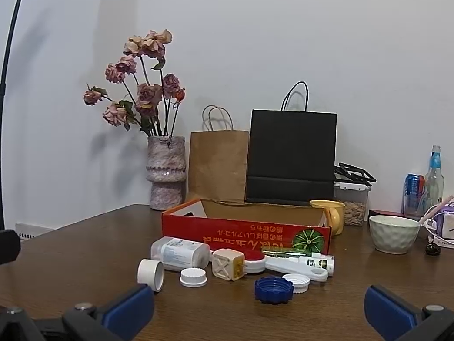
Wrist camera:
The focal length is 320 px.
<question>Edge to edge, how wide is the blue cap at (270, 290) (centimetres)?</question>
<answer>5.2</answer>
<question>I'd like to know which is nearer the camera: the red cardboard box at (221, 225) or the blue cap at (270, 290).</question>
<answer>blue cap</answer>
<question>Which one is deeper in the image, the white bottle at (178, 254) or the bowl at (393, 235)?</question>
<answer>bowl</answer>
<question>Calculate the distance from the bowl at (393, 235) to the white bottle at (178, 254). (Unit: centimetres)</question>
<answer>44.1</answer>
